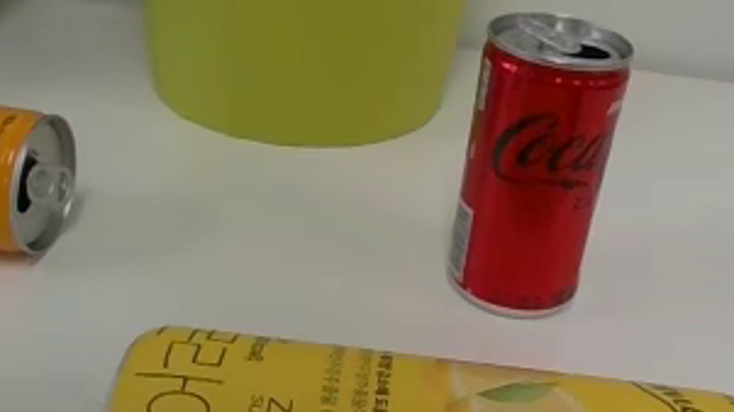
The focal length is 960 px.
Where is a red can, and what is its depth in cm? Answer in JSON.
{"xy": [547, 113], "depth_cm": 32.0}
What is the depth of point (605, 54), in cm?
33.1
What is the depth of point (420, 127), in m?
0.50
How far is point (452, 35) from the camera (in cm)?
49.3
